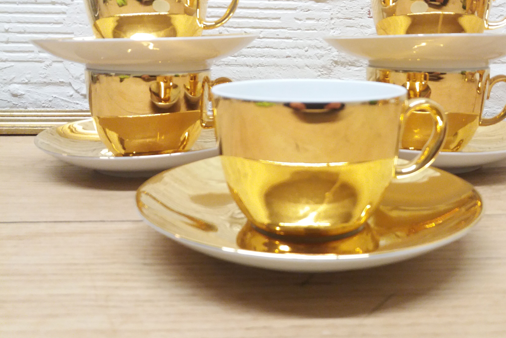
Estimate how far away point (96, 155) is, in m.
0.37
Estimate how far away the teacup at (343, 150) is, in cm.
24.3
